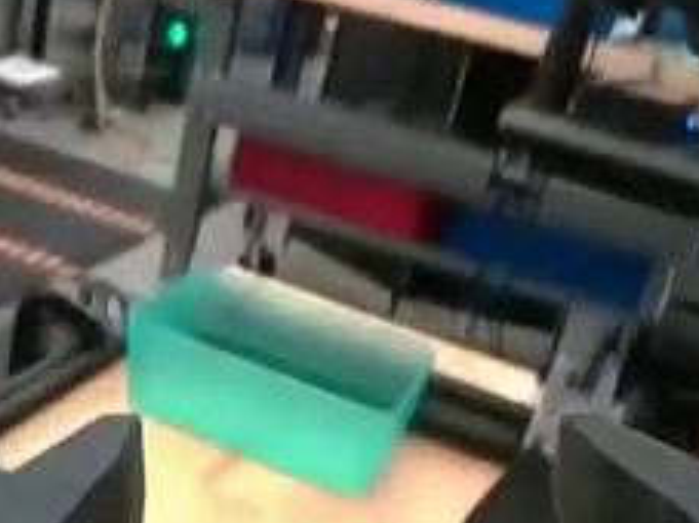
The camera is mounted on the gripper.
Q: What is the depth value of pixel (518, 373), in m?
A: 0.86
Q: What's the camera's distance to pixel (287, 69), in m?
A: 2.67
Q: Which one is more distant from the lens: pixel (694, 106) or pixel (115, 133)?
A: pixel (115, 133)
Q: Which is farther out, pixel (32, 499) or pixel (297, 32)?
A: pixel (297, 32)
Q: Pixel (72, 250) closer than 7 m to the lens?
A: yes
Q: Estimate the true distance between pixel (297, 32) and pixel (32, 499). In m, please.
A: 2.64
